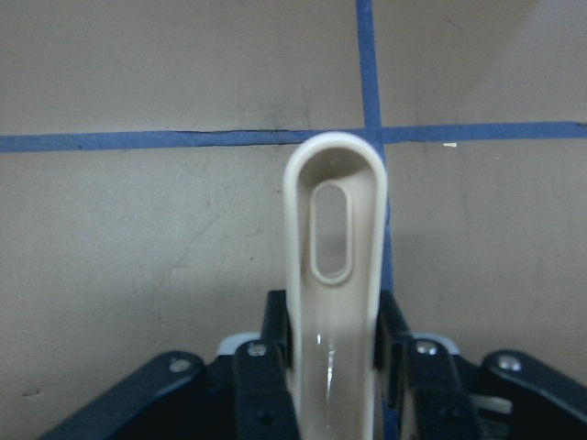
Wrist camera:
What's the camera depth reading for the spot at (405, 176)?
[a] 15.5 inches
[b] 9.6 inches
=> [b]
How far apart, point to point, are the spot at (36, 347) and the spot at (405, 176)?
[a] 3.0 inches
[b] 8.8 inches
[c] 15.2 inches
[d] 5.1 inches
=> [b]
Find the depth of the spot at (291, 144).
[a] 9.7 inches
[b] 2.4 inches
[c] 4.8 inches
[d] 19.5 inches
=> [a]
Between the spot at (313, 241) and the spot at (291, 144), what's the distance?
[a] 10.0 inches
[b] 6.3 inches
[c] 3.9 inches
=> [c]
Can you estimate how far the spot at (49, 225) is from the spot at (146, 60)?
[a] 17.9 inches
[b] 2.1 inches
[c] 8.8 inches
[d] 4.3 inches
=> [d]
